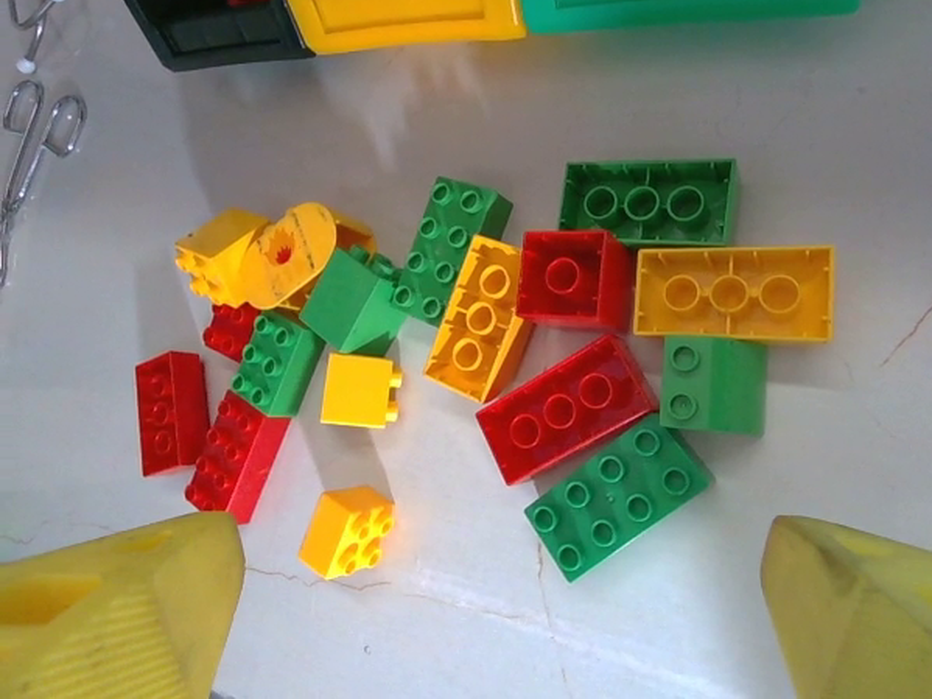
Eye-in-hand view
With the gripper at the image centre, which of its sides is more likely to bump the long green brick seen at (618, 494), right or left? right
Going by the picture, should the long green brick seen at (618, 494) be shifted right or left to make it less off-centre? left
